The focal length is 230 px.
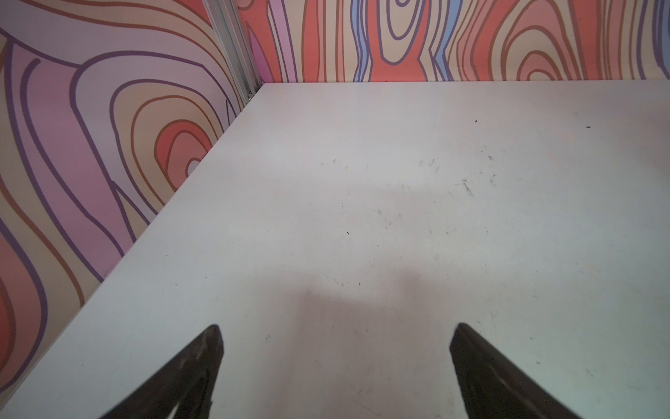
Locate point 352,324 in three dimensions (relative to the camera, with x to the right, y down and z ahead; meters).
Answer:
(0.011, 0.076, 0.162)

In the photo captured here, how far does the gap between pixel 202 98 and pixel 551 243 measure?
18.03 inches

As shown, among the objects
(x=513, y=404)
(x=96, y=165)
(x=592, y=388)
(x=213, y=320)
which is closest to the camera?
(x=513, y=404)

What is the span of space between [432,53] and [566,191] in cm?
26.8

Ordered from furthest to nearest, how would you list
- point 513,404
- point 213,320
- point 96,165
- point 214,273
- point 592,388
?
point 96,165 → point 214,273 → point 213,320 → point 592,388 → point 513,404

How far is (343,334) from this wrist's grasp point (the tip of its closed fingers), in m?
0.071

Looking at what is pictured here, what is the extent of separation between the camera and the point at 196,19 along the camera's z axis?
1.121ft

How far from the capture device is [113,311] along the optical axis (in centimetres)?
18.7

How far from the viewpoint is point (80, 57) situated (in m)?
0.225

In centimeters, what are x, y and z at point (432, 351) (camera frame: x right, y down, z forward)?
(6.0, 8.5, 14.7)

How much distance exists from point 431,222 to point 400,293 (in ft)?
0.221

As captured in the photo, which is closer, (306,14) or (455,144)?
(455,144)

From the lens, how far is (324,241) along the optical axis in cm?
20.4

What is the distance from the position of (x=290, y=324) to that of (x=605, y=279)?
221mm

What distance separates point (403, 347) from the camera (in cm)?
15.0

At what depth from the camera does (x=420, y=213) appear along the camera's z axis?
0.211 meters

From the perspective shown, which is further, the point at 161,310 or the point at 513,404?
the point at 161,310

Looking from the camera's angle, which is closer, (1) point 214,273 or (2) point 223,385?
(2) point 223,385

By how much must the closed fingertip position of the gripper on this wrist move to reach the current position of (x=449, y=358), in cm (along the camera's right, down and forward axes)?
(6.9, 3.7, 4.9)

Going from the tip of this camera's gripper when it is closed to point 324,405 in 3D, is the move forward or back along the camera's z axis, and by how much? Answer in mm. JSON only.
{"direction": "forward", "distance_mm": 43}

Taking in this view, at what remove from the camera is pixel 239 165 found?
0.282m

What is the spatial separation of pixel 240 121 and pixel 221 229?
0.601ft

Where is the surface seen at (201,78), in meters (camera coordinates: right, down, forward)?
(-0.210, -0.183, 0.360)

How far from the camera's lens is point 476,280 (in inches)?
6.70

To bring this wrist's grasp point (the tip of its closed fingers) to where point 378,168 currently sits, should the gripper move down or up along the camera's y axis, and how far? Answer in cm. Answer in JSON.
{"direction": "up", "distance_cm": 8.9}

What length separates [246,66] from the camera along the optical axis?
42.1 cm

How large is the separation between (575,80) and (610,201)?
8.45 inches
